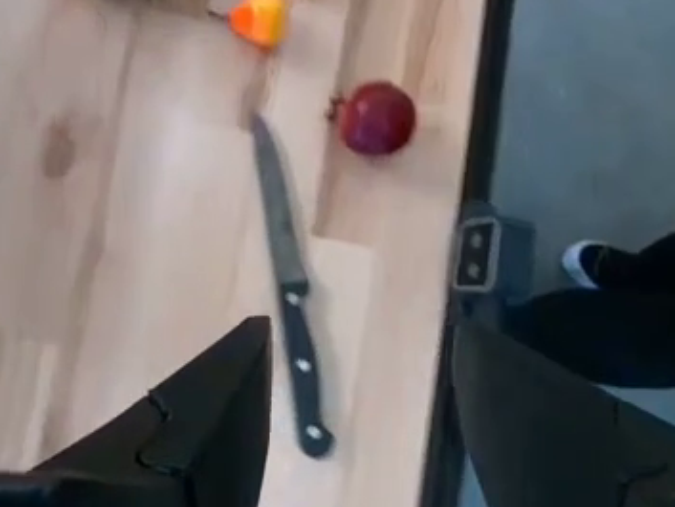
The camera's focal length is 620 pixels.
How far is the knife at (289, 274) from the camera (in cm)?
37.8
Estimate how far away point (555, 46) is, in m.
1.425
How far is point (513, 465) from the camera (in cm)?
8.0
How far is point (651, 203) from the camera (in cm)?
143.5
